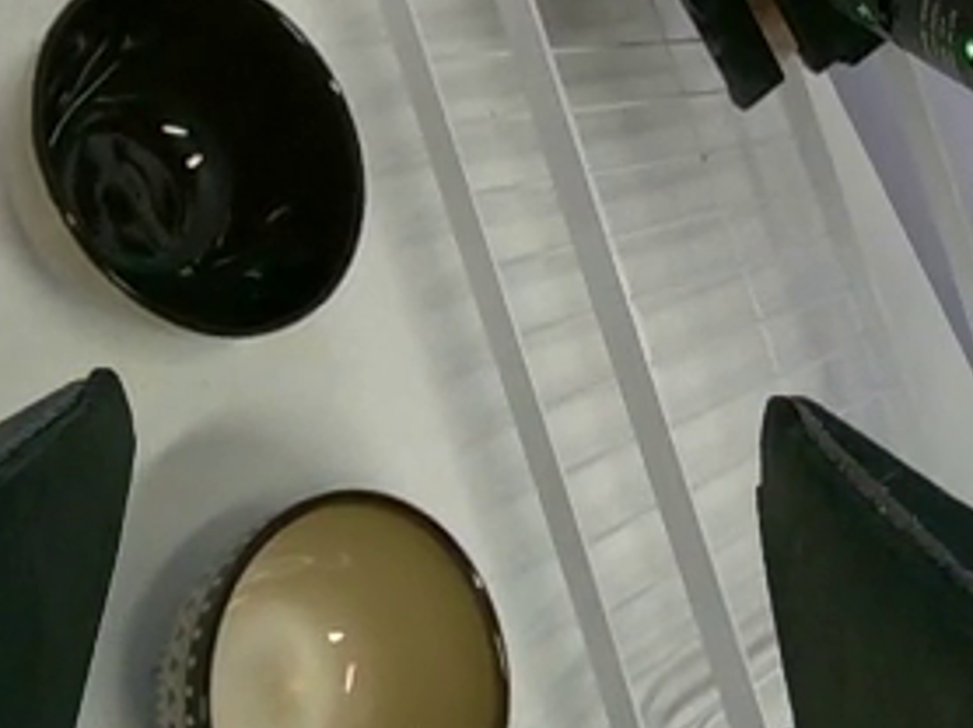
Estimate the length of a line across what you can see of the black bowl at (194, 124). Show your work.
Real size: about 11.2 cm
Opposite edges: (64, 13), (336, 286)
Size in the image = sqrt((336 - 64)^2 + (286 - 13)^2) = 385 px
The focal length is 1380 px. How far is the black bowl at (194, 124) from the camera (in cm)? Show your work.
Distance from the camera = focal length * real size / size in the image = 1380 * 11.2 / 385 = 40.1 cm
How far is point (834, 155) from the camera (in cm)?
78.8
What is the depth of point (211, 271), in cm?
43.1
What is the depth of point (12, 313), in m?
0.40
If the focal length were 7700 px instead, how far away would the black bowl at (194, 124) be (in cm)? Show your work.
Distance from the camera = focal length * real size / size in the image = 7700 * 11.2 / 385 = 224.0 cm
